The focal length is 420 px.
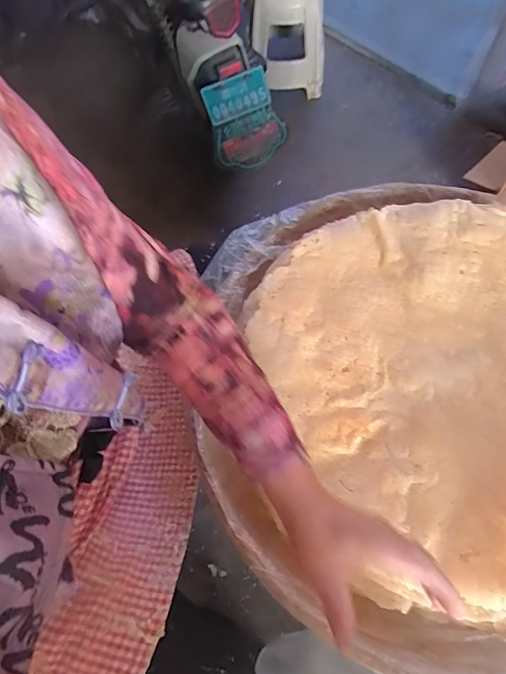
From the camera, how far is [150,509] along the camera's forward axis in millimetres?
572

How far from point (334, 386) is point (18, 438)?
401mm

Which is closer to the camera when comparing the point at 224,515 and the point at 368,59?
the point at 224,515

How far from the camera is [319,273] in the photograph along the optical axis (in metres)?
0.639

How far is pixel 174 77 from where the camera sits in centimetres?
143.3

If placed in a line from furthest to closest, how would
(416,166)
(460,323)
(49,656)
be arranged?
(416,166) → (460,323) → (49,656)

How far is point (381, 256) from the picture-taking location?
646 mm

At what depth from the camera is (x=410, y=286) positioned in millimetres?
630

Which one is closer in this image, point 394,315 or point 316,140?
point 394,315

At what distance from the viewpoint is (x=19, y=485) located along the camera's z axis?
24.2cm

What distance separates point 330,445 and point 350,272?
0.263 metres

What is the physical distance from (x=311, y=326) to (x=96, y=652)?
17.93 inches

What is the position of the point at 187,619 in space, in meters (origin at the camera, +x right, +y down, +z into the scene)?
(-0.078, 0.338, 0.505)

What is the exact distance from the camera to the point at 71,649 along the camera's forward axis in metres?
0.436

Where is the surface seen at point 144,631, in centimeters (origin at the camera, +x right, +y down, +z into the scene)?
(-11.9, 32.3, 46.4)

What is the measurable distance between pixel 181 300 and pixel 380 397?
1.068 ft

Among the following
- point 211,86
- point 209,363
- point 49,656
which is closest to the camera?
point 209,363

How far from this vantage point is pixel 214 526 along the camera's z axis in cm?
95.7

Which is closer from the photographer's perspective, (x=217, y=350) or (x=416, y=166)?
(x=217, y=350)

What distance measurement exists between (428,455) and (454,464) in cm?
3.1

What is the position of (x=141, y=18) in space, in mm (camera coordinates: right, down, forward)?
(-372, -1060, 1404)

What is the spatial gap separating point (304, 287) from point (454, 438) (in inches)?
11.20

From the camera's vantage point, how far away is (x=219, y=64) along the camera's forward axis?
1175 mm
